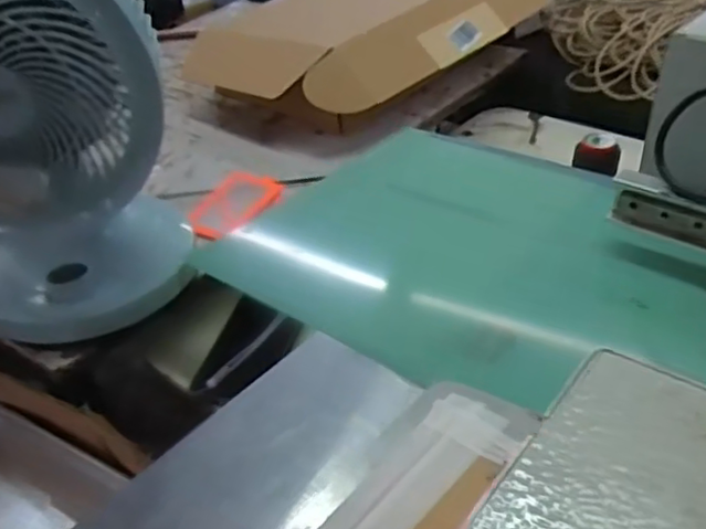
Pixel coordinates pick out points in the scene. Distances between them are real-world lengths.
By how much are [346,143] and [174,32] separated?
1.648 ft

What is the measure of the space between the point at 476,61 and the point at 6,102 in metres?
0.646

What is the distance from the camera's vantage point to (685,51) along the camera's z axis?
0.566 meters

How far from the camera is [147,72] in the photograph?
496 mm

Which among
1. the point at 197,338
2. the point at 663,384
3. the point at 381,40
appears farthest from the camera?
the point at 381,40

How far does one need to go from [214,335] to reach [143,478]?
26.8cm

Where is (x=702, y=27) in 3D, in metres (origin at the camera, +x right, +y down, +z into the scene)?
(0.276, -0.185, 0.570)

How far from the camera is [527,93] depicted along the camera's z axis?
1016mm

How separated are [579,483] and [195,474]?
1.116ft

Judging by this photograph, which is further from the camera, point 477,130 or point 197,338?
point 477,130

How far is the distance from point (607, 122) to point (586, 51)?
115 mm

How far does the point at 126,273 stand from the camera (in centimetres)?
61.9

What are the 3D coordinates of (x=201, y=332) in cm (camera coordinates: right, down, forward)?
(-14.3, 6.6, 66.7)

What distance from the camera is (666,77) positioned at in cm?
57.9

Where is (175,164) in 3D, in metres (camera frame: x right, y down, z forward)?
(-0.215, -0.119, 0.876)

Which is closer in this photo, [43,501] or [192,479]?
[192,479]

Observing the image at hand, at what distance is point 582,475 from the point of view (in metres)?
0.111

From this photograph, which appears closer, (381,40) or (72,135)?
(72,135)

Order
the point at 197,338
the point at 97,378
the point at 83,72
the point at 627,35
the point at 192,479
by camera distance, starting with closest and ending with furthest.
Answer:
1. the point at 192,479
2. the point at 83,72
3. the point at 97,378
4. the point at 197,338
5. the point at 627,35

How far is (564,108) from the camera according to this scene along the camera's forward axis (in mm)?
1051

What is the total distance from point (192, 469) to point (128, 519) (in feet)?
0.146

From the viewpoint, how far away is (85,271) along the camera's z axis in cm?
60.0

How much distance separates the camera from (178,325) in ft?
2.131
